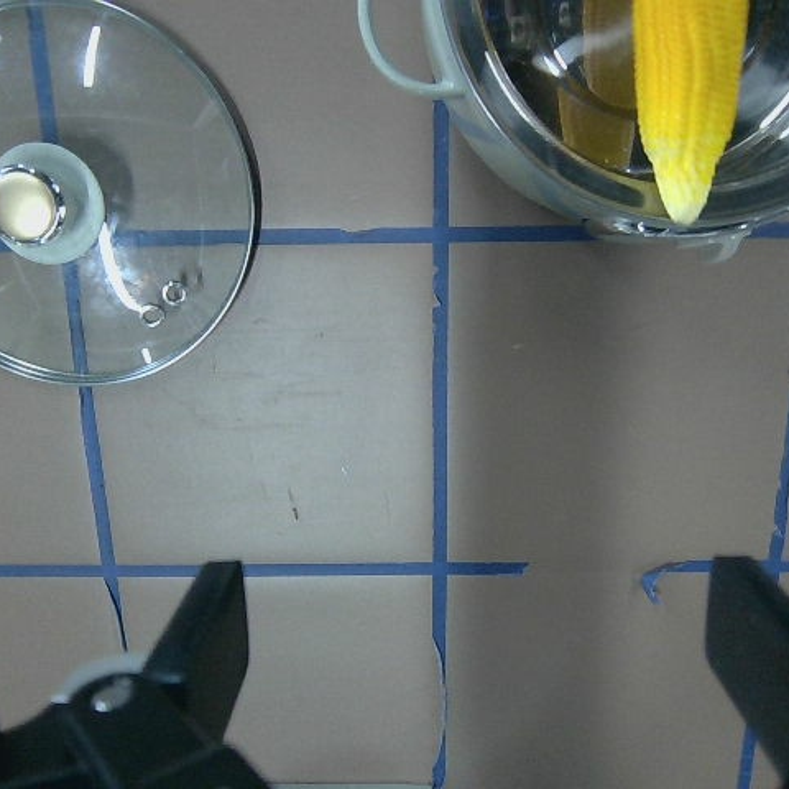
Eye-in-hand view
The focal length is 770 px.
TCP correction for the lid @ (71, 188):
20.9 cm left and 9.4 cm up.
the pot @ (489, 56) z-depth:
31.9 cm.
the corn @ (689, 41) from fingertips, gripper axes:
9.2 cm right, 14.4 cm up and 18.1 cm forward.
sideways and up-down end effector shift to the pot @ (489, 56):
1.3 cm right and 14.1 cm up.
